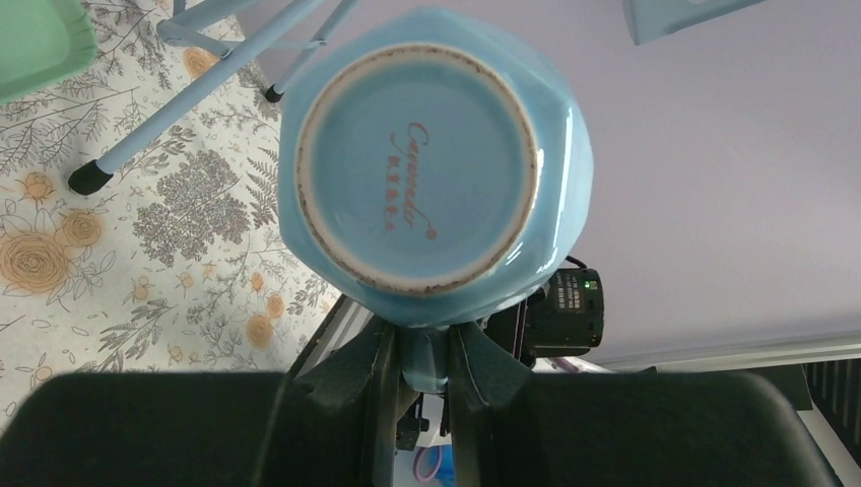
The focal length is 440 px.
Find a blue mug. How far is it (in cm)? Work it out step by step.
Location: (435, 172)
Endpoints: (287, 245), (574, 101)
Span in pixels = sqrt((574 - 287)^2 + (245 - 101)^2) = 321 px
True span: about 6.3 cm
Depth = focal length * true span / span in pixels = 440 * 6.3 / 321 = 8.6 cm
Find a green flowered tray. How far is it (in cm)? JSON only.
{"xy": [46, 27], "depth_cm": 33.8}
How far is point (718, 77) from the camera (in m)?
0.54
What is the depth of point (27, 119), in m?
0.32
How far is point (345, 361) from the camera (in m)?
0.09
